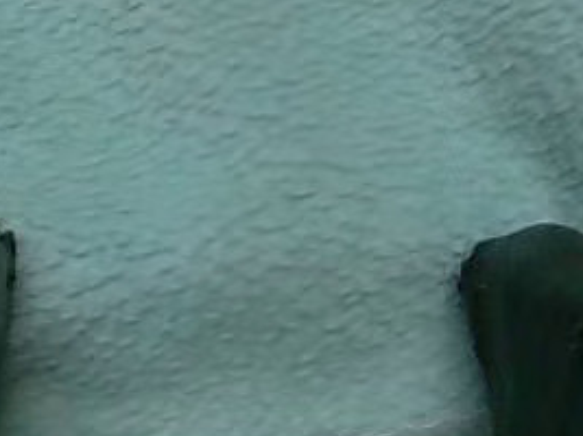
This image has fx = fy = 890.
1. Between the point at (540, 369) and the point at (439, 192), what's closest to the camera?
the point at (540, 369)
2. Roughly how far is the point at (439, 192) from the point at (564, 404) in the actual scene?
3.2 centimetres
3. The point at (389, 103) — depth?
10.9 centimetres
